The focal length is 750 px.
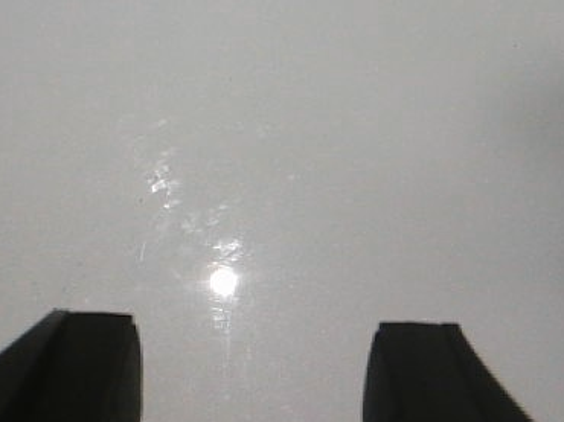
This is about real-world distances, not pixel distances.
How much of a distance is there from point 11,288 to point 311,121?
0.204 m

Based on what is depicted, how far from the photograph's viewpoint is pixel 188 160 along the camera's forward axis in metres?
0.459

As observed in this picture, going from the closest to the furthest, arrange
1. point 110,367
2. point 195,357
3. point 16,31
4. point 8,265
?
point 110,367 → point 195,357 → point 8,265 → point 16,31

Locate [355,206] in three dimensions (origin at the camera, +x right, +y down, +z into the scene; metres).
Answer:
(0.042, -0.003, 0.429)

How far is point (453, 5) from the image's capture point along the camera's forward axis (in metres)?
0.517

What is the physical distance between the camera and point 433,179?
436 mm

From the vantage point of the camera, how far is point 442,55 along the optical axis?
0.492 m

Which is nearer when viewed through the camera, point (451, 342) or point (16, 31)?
point (451, 342)

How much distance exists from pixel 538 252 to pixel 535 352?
58mm

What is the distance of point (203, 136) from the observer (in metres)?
0.469

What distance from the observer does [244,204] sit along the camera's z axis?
43.6cm

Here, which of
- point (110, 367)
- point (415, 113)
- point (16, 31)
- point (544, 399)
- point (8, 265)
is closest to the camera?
point (110, 367)

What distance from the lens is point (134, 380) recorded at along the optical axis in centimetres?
11.0

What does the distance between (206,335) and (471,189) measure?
0.171 m

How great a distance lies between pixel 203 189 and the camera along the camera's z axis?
0.445m

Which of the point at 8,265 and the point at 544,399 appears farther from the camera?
the point at 8,265

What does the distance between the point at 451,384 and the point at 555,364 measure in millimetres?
296

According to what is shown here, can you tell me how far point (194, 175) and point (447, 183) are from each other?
15.0 centimetres

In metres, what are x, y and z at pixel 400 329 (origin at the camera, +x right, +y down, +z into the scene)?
(0.018, 0.018, 0.113)

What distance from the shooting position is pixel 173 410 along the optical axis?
37.0 centimetres

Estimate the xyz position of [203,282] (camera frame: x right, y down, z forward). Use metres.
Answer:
(-0.043, 0.039, 0.409)

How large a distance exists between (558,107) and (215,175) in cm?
21.1

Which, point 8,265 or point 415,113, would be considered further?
point 415,113
